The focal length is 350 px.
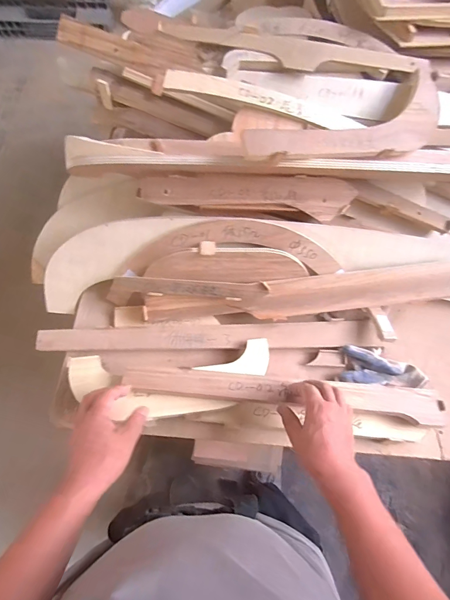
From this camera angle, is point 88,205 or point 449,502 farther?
point 449,502

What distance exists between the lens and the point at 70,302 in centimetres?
70.4

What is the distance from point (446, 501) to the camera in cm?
131.5

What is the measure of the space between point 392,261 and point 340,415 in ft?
1.082

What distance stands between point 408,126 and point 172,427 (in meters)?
0.676

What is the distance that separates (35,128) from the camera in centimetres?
189.5

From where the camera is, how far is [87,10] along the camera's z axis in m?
2.061

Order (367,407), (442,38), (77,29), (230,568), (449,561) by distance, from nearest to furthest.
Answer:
1. (230,568)
2. (367,407)
3. (77,29)
4. (442,38)
5. (449,561)

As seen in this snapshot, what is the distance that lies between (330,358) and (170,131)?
532 mm

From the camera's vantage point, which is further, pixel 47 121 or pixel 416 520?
pixel 47 121

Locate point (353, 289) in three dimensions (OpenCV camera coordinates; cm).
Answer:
(23.5, -1.9, 64.9)

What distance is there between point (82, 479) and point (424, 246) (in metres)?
0.674

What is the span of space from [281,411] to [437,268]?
403mm

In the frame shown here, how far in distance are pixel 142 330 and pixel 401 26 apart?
2.601ft

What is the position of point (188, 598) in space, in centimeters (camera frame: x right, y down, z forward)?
(-2.8, 23.1, 27.3)

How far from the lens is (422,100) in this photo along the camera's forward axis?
655 millimetres

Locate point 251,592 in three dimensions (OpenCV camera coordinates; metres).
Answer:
(0.020, 0.230, 0.278)

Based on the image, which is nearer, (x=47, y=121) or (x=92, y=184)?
(x=92, y=184)

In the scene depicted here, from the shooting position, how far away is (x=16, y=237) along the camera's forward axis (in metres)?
1.748

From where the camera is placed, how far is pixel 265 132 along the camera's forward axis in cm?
53.6

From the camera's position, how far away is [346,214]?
0.690 m

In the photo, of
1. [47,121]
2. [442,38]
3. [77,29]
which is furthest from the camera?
[47,121]

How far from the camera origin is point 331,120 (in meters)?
0.640
